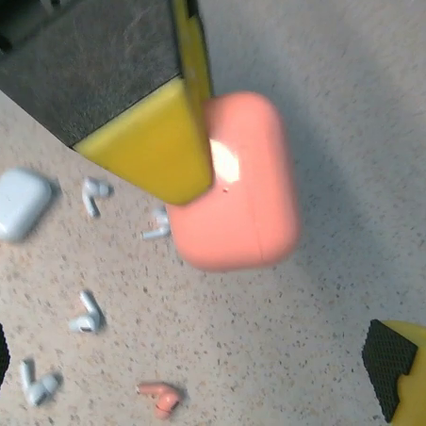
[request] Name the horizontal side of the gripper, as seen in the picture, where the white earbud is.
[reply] Left
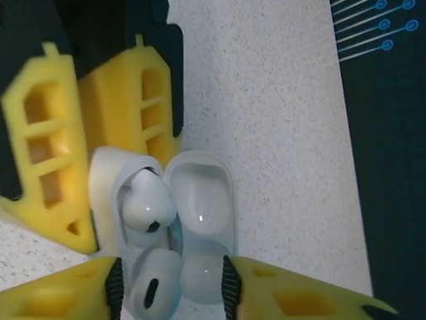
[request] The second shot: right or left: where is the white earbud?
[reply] Left
